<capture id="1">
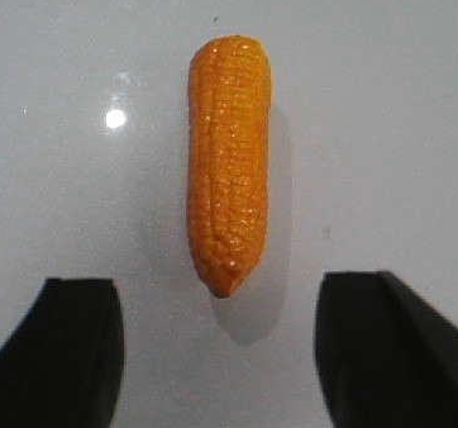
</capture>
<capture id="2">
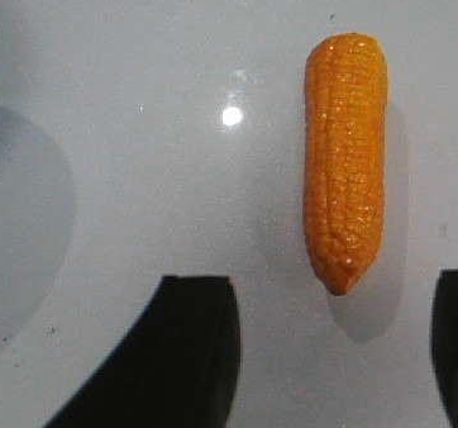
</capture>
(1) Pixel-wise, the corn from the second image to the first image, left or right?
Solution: left
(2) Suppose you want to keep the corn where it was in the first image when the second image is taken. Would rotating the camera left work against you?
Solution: yes
